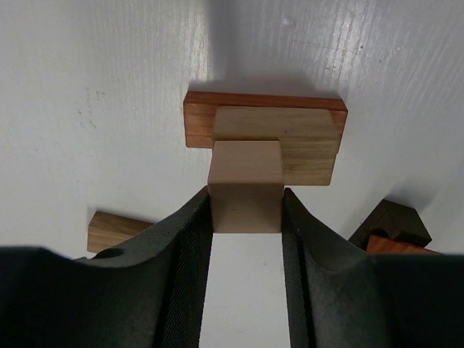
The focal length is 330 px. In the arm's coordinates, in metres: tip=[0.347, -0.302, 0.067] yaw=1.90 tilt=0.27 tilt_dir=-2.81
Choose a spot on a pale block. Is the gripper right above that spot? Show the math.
Pale block: pixel (246, 175)
Spot straight below the gripper: (247, 193)
Gap right in the image ≈ 0.000 m
Gap up in the image ≈ 0.020 m
Image right, in the arm's axes = (cos(yaw), sin(yaw)) = (cos(1.90), sin(1.90)) = (-0.323, 0.946)
Image up, in the arm's axes = (-sin(yaw), cos(yaw)) = (-0.946, -0.323)
Move = gap right × image right + gap up × image up = 0.000 × (-0.323, 0.946) + 0.020 × (-0.946, -0.323) = (-0.019, -0.006) m
Goal = tip + move = (0.347, -0.302) + (-0.019, -0.006) = (0.328, -0.308) m
Length of the move = √((-0.019)² + (-0.006)²) = 0.01992 m
Lined up (within 0.02 m)? 0.01992 < 0.02, so yes
